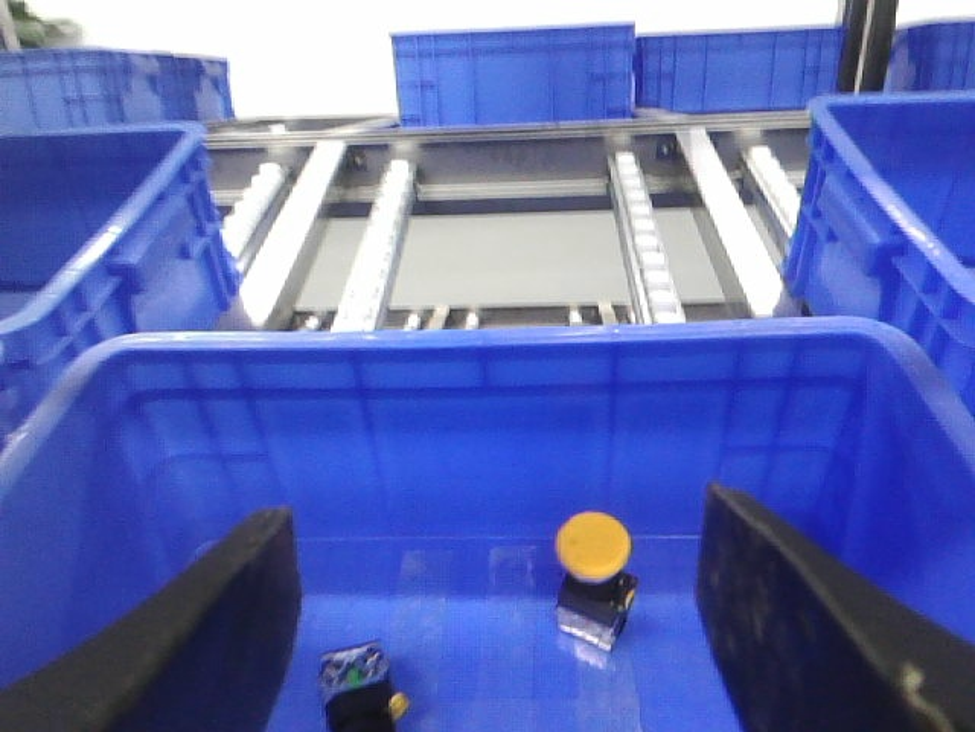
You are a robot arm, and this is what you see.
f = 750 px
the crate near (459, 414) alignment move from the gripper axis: Left 1.8 cm, down 11.1 cm.
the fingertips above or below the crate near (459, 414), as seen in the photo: Below.
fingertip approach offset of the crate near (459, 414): 28.3 cm.
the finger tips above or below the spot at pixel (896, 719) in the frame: Above.
